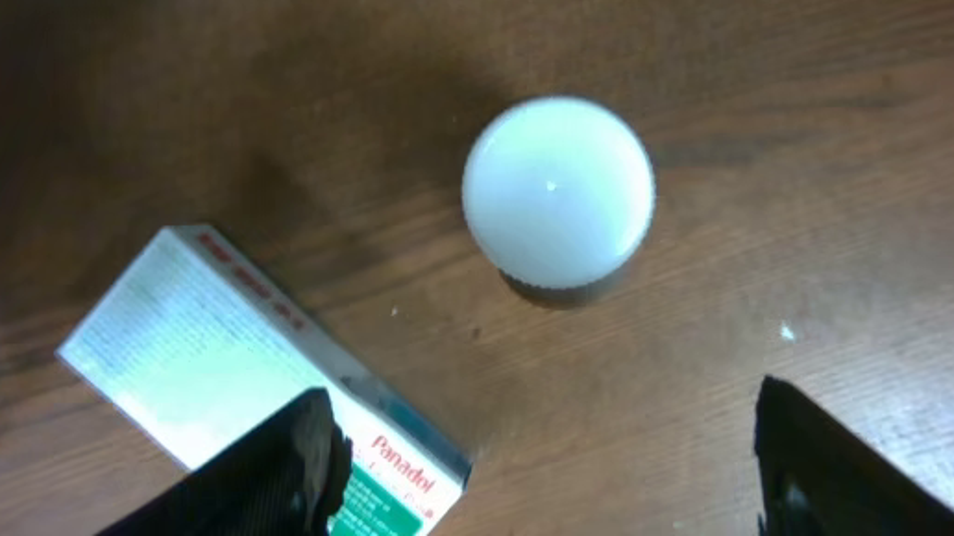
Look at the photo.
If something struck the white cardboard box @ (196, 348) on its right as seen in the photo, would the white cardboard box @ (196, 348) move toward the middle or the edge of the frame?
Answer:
the edge
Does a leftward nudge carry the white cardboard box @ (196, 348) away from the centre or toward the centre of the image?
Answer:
away from the centre
